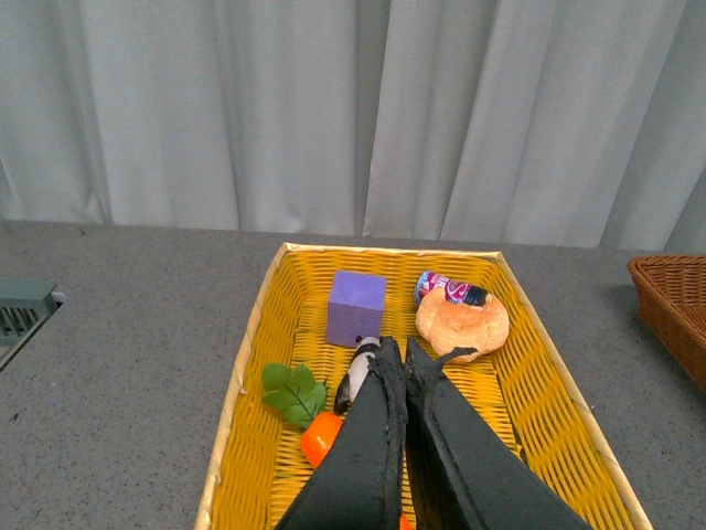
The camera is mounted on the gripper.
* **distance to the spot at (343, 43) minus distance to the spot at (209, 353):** 2.8in
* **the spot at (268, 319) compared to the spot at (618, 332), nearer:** The spot at (268, 319)
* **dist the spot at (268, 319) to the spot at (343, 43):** 14.1in
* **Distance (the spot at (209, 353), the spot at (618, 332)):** 19.4in
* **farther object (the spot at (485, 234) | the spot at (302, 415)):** The spot at (485, 234)
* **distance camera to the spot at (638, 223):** 28.1in
